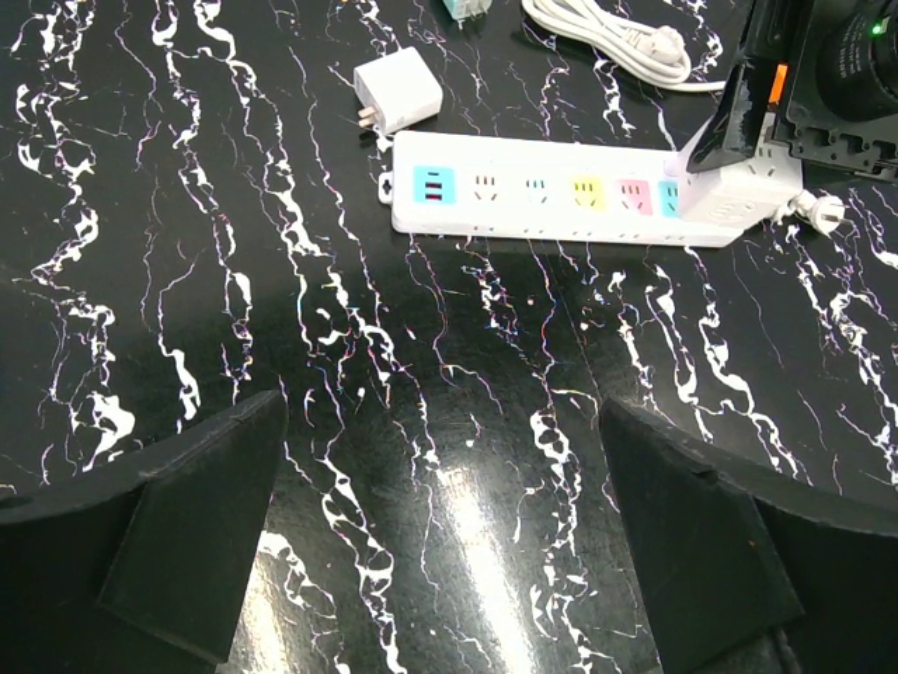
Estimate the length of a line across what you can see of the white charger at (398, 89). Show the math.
Real size: about 6.2 cm
Opposite edges: (364, 105), (432, 74)
Size in the image = sqrt((432 - 364)^2 + (105 - 74)^2) = 75 px
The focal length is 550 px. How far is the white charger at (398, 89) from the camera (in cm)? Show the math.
Depth = focal length * real size / size in the image = 550 * 6.2 / 75 = 45.5 cm
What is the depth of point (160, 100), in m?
0.448
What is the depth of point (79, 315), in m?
0.394
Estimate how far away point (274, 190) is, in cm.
44.2
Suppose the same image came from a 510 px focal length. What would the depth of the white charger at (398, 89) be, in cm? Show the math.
Depth = focal length * real size / size in the image = 510 * 6.2 / 75 = 42.2 cm
